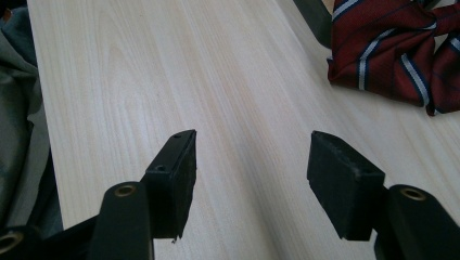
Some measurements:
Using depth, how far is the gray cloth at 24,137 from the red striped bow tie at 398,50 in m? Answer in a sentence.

The segment joining the gray cloth at 24,137 and the red striped bow tie at 398,50 has a length of 0.353 metres.

